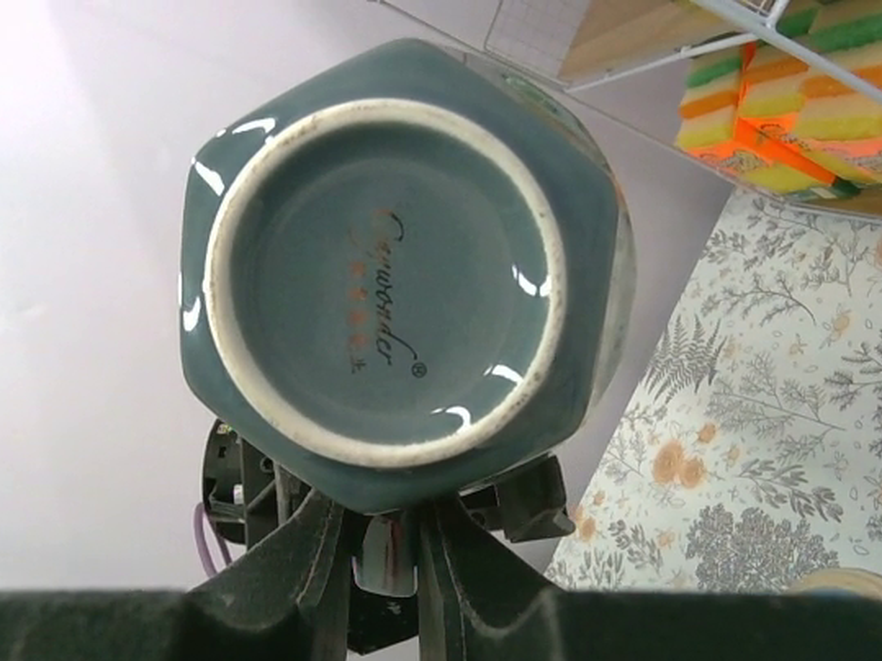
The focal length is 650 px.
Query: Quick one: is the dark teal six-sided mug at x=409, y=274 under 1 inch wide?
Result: nope
